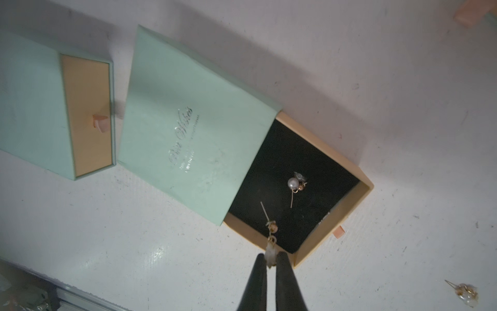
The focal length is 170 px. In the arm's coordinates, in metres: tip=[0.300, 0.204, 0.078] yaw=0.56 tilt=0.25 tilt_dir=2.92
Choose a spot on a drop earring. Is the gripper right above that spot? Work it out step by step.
Drop earring: pixel (297, 183)
Going straight down, the gripper lands at: (271, 205)
Error right in the image ≈ 0.019 m
Error up in the image ≈ 0.022 m
Image right, in the arm's axes = (cos(yaw), sin(yaw)) = (cos(0.56), sin(0.56)) = (0.847, 0.531)
Image up, in the arm's axes = (-sin(yaw), cos(yaw)) = (-0.531, 0.847)
Move = error right · image right + error up · image up = 0.019 · (0.847, 0.531) + 0.022 · (-0.531, 0.847) = (0.004, 0.029) m
New position = tip + move = (0.300, 0.204) + (0.004, 0.029) = (0.304, 0.233) m
Distance to move = √(0.004² + 0.029²) = 0.029 m
Lined up (within 0.02 m)? 0.029 ≥ 0.02, so no
